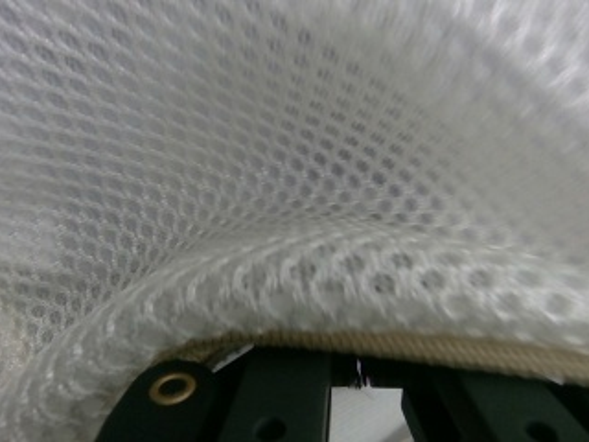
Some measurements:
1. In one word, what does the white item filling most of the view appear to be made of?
Fabric
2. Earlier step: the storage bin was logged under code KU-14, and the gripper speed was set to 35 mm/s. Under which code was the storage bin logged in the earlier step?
KU-14
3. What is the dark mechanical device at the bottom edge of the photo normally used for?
Gripping and holding objects
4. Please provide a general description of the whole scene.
A white mesh fabric with many small holes fills most of the view, curving into a soft fold towards the bottom. A tan woven edge runs beneath the fold. Below it are the dark parts of a gripper, one of which has a brass-coloured ring.
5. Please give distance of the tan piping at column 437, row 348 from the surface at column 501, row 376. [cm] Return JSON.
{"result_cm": 1.0}
